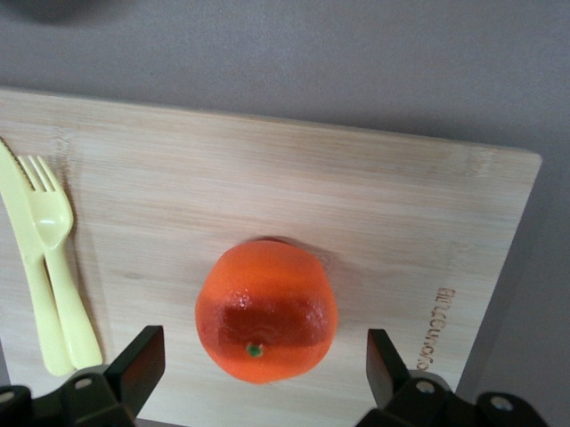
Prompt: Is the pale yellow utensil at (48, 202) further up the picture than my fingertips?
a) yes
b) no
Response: a

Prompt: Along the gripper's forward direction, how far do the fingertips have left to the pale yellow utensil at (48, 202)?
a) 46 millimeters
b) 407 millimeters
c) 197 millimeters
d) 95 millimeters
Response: a

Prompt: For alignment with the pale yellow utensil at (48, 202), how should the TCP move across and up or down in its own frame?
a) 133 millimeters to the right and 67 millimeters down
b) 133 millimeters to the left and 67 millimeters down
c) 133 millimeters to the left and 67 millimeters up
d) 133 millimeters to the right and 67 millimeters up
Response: c

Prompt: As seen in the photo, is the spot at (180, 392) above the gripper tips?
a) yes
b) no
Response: b

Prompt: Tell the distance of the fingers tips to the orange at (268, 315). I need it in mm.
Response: 17 millimeters

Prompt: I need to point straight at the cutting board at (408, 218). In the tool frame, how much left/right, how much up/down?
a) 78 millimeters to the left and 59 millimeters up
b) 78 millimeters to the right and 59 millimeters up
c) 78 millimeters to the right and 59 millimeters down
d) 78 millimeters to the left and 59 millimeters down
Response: b

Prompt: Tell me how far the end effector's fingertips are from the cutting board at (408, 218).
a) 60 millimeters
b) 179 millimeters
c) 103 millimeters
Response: c

